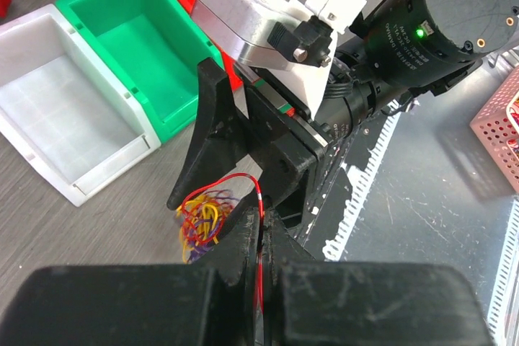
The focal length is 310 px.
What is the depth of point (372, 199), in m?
0.531
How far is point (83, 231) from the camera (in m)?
0.371
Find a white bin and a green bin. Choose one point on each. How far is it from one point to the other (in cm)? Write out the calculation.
White bin: at (37, 81), depth ≈ 37.9 cm
Green bin: at (141, 34), depth ≈ 43.7 cm
Difference in the image plane ≈ 13.5 cm
Depth difference = 43.7 - 37.9 = 5.8 cm
Straight-line distance = √(difference in the image plane² + depth difference²) = √(13.5² + 5.8²) = 14.7 cm
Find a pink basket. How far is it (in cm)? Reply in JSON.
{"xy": [494, 125], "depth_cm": 61.5}
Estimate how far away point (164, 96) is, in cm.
43.2
